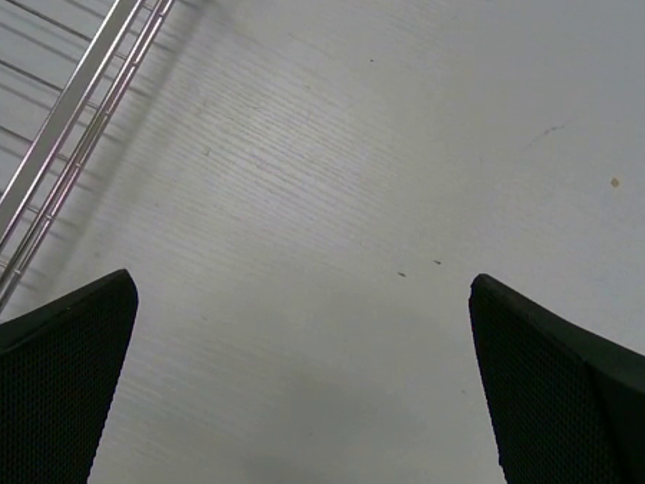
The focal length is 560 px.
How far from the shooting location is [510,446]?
0.12 m

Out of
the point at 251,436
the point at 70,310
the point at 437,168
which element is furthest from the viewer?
the point at 437,168

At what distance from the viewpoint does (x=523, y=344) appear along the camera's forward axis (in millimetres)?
111

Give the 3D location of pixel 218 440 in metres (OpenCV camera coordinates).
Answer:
(-0.055, 0.104, 0.298)

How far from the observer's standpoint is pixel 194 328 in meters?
0.30

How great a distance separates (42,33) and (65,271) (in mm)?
133

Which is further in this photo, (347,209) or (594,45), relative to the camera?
(594,45)

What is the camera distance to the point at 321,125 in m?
0.32

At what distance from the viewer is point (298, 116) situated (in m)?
0.32

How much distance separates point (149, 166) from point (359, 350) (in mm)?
153

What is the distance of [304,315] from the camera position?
309 mm

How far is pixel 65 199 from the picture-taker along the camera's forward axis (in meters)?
0.30

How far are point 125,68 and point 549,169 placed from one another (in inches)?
9.88

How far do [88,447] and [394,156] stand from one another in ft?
0.79

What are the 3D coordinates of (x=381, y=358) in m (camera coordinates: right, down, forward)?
(0.033, 0.064, 0.311)

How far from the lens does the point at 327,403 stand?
306mm

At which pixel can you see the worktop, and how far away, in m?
[440,131], 0.327 m

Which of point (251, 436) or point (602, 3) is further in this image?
point (602, 3)
